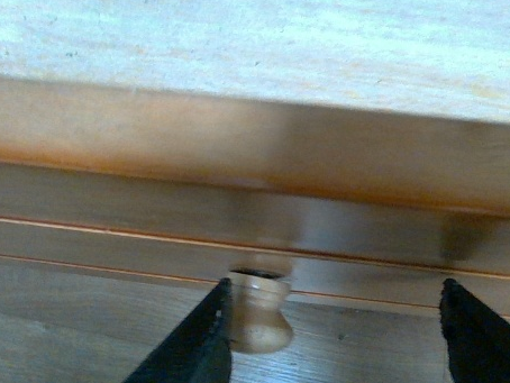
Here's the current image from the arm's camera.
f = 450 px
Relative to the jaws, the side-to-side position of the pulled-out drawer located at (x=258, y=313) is 0.015 m to the left.
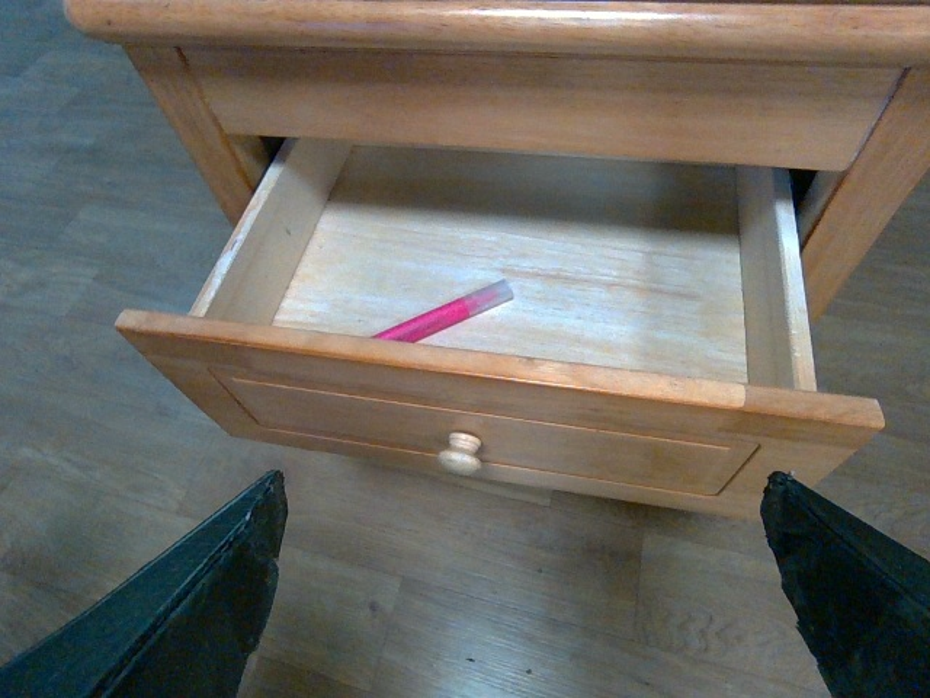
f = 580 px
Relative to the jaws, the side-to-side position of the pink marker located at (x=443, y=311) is 0.024 m to the left.
